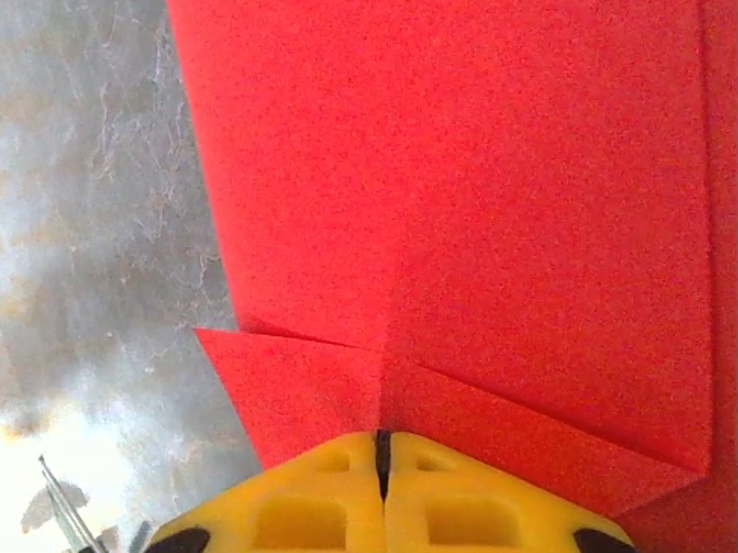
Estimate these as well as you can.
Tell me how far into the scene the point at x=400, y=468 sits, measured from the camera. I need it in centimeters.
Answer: Close to 7.9 centimeters.
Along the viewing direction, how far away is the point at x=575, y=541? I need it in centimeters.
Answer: The point at x=575, y=541 sits about 6.3 centimeters away.
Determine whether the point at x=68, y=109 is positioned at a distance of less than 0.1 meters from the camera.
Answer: No
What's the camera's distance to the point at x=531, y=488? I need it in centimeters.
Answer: 7.4 centimeters or so.
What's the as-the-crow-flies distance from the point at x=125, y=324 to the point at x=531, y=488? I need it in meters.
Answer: Approximately 0.171 meters.
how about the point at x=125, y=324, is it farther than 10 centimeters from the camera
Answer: Yes
